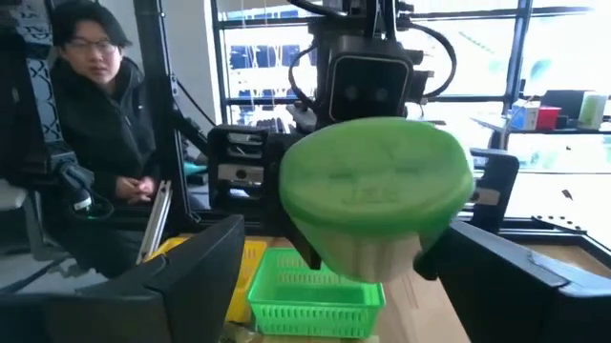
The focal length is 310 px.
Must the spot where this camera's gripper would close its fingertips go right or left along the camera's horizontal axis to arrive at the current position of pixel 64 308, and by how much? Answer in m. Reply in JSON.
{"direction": "left", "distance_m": 0.040}

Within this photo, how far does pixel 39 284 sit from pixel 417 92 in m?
2.320

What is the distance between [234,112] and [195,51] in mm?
723

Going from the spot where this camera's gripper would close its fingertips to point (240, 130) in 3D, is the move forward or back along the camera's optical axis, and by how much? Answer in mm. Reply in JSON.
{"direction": "forward", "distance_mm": 78}

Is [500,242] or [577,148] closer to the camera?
[500,242]

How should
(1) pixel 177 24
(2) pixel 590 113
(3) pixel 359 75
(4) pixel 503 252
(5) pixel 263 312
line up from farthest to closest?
1. (1) pixel 177 24
2. (2) pixel 590 113
3. (5) pixel 263 312
4. (3) pixel 359 75
5. (4) pixel 503 252

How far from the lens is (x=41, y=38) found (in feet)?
1.731

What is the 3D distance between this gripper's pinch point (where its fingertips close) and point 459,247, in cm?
3.9

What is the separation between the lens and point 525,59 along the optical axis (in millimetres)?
2960

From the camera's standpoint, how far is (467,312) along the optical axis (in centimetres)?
8.3

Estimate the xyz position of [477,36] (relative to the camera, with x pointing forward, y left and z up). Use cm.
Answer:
(297.2, -161.7, 130.7)

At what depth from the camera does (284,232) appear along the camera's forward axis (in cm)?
16.9

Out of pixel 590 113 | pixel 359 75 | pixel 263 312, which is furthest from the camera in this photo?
pixel 590 113

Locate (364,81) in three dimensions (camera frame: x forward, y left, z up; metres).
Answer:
(0.187, -0.032, 0.054)

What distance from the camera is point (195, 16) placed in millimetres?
2902

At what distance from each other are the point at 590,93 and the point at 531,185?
1437 mm

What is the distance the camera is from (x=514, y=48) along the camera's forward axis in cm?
295.3

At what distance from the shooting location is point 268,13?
3.037 metres

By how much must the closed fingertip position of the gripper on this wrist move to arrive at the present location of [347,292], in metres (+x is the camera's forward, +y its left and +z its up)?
(0.312, -0.038, -0.148)

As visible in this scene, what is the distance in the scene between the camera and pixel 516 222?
0.581 m

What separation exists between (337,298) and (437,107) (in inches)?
127.21

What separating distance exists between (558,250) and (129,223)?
786mm

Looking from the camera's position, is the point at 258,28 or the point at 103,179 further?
the point at 258,28

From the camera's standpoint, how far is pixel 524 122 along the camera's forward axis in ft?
6.349

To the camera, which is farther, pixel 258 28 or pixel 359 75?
pixel 258 28

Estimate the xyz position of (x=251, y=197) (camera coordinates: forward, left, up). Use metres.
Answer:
(0.205, 0.040, -0.018)

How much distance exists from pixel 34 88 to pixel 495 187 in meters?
0.702
